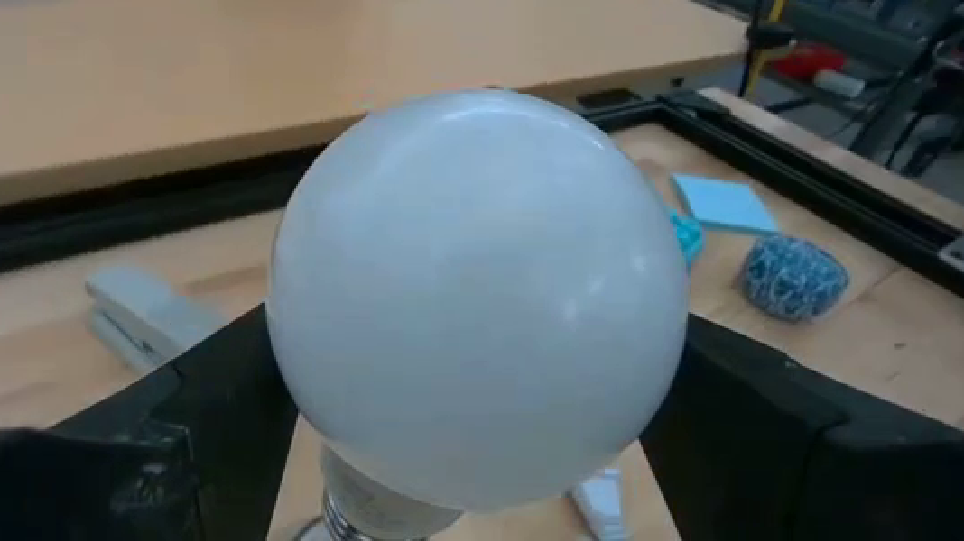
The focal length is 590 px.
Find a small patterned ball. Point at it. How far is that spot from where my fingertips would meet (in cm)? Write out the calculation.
Where the fingertips would meet: at (461, 324), depth ~ 11.0 cm
Small patterned ball: at (797, 278), depth ~ 39.2 cm
Forward = object depth - fingertip depth = 39.2 - 11.0 = 28.2 cm
Right of the fingertips ~ 25.3 cm
Down from the fingertips ~ 1.9 cm
Total distance = sqrt(forward**2 + right**2 + down**2) = sqrt(28.2**2 + 25.3**2 + 1.9**2) = 37.9 cm
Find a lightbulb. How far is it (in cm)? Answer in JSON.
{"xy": [477, 305], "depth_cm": 6.8}
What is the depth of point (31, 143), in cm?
42.6
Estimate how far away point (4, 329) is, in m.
0.307
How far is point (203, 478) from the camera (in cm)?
6.2
